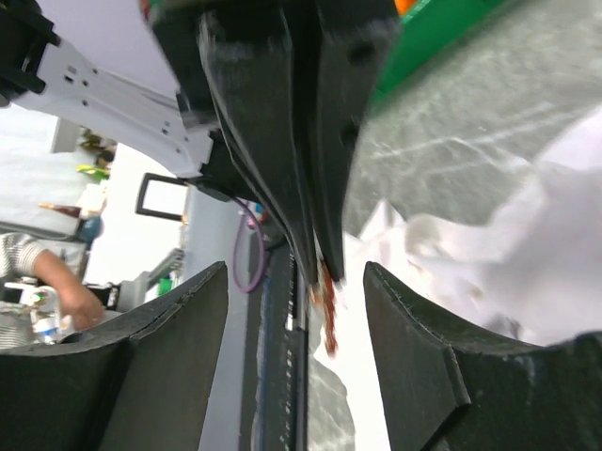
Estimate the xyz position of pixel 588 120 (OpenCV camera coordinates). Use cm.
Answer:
(17.8, -6.5, 23.2)

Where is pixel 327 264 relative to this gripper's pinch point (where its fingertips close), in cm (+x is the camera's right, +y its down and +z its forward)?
(1.4, 0.0, 1.5)

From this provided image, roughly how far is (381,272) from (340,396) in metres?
0.280

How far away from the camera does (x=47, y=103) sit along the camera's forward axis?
13.10 inches

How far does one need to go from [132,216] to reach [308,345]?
6.982 feet

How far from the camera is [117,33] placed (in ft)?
2.217

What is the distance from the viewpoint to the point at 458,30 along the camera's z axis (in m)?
0.348

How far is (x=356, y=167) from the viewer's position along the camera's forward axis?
43.7cm

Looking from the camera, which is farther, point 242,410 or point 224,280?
point 242,410

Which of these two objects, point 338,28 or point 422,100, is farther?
point 422,100

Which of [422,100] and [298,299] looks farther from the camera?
[298,299]

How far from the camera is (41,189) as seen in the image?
2305mm

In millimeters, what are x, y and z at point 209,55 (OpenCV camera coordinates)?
(-24, -41, 90)

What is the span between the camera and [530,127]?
10.66 inches

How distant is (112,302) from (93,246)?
4.433ft

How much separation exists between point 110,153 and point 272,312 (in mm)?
2553

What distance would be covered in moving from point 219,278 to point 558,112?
0.857 feet

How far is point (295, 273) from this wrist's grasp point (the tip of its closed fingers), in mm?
346

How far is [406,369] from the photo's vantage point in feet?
0.276

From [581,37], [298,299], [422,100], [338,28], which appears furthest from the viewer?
[298,299]

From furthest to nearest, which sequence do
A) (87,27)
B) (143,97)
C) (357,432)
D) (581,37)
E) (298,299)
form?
(87,27) > (298,299) > (143,97) > (357,432) > (581,37)

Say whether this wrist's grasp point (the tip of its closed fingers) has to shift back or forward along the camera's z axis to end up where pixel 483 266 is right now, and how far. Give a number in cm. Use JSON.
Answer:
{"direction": "forward", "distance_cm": 5.5}

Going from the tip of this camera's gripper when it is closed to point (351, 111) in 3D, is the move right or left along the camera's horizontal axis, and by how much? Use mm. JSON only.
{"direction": "right", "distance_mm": 19}

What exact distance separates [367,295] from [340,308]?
0.239 meters

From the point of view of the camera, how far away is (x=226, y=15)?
0.089 m

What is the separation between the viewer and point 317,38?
0.098m

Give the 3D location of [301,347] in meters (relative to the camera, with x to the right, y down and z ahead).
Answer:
(-0.008, 0.149, 0.443)
